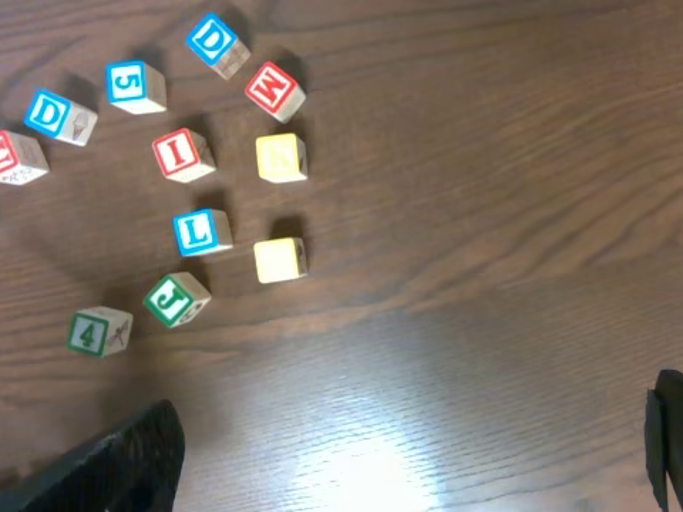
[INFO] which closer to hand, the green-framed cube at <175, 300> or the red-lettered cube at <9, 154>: The green-framed cube.
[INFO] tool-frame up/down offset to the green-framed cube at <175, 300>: 10.7 cm down.
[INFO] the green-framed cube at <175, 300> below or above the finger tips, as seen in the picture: Above.
